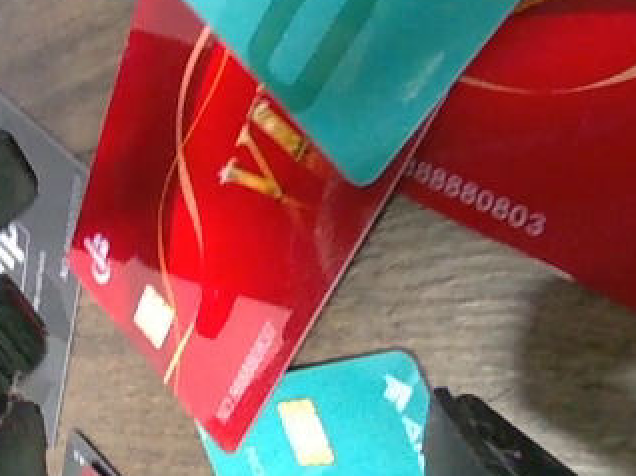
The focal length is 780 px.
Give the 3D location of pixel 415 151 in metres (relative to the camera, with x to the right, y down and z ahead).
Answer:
(0.012, -0.011, 0.103)

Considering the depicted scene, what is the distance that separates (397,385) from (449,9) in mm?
55

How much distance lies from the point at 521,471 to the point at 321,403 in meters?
0.054

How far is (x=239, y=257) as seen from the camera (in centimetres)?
12.8

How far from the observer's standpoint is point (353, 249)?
0.373 ft

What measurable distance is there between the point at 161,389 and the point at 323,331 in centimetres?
5.0

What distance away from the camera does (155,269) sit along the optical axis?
0.144 meters

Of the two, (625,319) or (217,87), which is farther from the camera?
(217,87)

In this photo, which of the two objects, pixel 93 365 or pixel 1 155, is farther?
pixel 93 365

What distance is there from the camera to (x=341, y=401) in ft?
0.413

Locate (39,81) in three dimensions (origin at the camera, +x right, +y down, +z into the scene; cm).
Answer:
(-5.8, -3.3, 15.5)

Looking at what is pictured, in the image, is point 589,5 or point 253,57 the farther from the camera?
point 253,57

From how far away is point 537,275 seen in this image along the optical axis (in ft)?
0.326

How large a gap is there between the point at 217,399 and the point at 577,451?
6.4 centimetres

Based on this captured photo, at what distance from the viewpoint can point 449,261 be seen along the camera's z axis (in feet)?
0.350

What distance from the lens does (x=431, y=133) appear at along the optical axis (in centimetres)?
10.2

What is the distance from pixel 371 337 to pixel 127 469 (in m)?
0.085

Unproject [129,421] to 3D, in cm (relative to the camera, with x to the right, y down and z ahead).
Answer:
(-4.1, 4.0, 17.0)

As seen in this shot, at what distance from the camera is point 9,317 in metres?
0.106

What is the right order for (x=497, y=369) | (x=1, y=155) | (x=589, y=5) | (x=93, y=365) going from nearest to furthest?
(x=589, y=5) → (x=497, y=369) → (x=1, y=155) → (x=93, y=365)

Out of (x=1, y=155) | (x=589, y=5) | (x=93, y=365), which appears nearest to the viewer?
(x=589, y=5)

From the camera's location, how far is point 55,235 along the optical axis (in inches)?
6.58

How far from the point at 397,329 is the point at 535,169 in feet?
0.108
